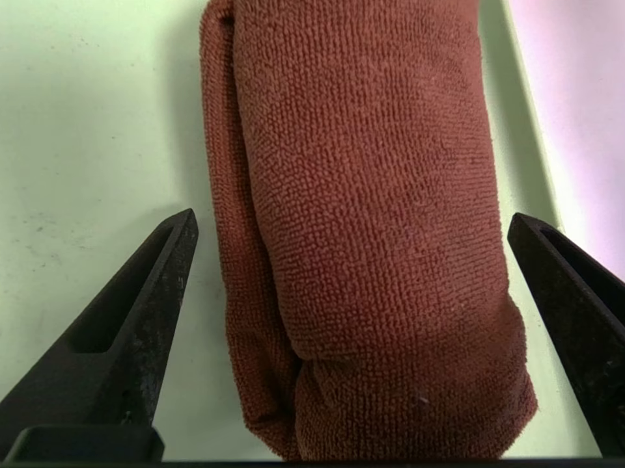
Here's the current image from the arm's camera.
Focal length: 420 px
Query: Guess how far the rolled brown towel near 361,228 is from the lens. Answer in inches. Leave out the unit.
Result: 3.4
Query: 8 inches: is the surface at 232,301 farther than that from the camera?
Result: no
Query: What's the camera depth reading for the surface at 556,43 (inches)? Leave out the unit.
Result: 6.8
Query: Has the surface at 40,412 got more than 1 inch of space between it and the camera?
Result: yes
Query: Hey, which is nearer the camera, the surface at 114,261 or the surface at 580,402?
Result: surface at 580,402
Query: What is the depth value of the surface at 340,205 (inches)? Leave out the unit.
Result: 3.4
